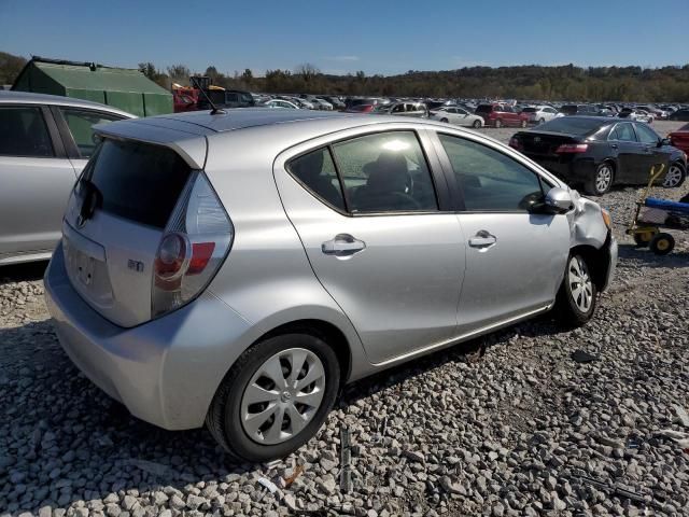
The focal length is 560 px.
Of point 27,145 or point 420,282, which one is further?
point 27,145

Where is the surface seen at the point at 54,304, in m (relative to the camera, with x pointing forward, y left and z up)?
(2.82, 1.47, -0.23)

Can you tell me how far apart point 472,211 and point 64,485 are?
252cm

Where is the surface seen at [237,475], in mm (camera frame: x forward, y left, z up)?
(2600, 500, -1013)

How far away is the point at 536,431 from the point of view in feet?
10.1

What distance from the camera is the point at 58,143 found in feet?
16.0

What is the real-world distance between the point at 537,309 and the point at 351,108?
32.2m

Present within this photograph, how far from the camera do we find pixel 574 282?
13.9 feet

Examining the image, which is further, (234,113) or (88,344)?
(234,113)

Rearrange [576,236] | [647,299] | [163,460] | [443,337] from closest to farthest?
[163,460], [443,337], [576,236], [647,299]

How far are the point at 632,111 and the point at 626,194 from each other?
43226mm

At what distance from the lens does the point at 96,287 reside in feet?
8.51

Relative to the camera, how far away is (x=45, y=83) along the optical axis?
9945mm

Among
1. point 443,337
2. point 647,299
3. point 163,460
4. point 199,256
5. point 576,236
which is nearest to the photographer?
point 199,256

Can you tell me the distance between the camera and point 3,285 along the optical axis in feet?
15.5

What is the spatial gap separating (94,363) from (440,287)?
181cm

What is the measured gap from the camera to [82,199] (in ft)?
9.39

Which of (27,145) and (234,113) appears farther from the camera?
(27,145)

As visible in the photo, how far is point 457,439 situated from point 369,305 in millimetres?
886

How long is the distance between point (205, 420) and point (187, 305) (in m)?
0.56

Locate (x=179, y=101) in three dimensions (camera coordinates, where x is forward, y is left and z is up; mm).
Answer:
(20578, 6110, 5792)

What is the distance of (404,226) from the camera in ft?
9.62

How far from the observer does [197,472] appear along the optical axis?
2605mm
